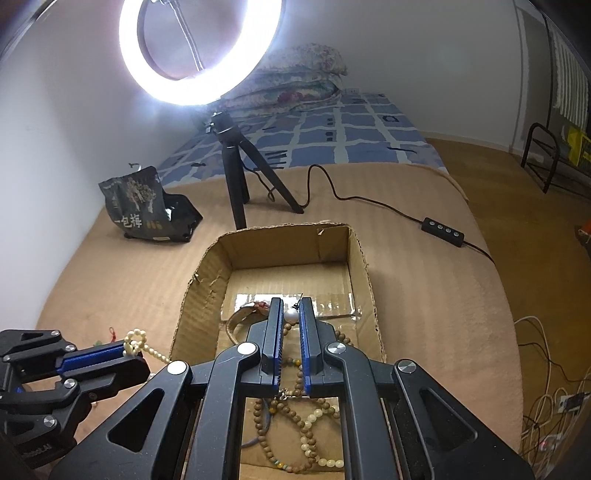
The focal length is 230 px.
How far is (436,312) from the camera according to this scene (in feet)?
0.688

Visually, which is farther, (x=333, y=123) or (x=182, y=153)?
(x=182, y=153)

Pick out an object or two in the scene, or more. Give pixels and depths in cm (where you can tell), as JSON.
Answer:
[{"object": "open cardboard box", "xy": [207, 273], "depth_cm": 24.9}, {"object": "cream bead bracelet", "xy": [135, 340]}, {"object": "black snack bag", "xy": [148, 207], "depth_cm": 34.6}, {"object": "black tripod", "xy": [236, 177], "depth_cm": 29.4}]

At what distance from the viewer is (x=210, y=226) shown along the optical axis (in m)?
0.393

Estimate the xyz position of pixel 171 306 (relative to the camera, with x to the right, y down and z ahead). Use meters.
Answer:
(-0.170, 0.086, 0.283)

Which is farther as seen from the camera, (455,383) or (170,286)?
(170,286)

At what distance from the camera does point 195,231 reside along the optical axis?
0.392 meters

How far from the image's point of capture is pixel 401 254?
0.903 feet

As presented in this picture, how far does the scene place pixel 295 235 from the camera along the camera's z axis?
10.26 inches

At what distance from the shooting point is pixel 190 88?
0.214 metres

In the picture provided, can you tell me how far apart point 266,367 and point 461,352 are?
22.4 centimetres

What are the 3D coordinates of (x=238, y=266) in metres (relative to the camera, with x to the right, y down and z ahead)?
(-0.070, 0.028, 0.295)

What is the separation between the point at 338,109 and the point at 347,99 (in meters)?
0.239

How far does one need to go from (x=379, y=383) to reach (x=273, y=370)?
0.037m

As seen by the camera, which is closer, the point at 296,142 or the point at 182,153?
the point at 296,142

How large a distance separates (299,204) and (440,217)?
23.6 cm

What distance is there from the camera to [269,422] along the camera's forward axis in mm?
160

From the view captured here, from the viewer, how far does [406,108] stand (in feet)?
3.693
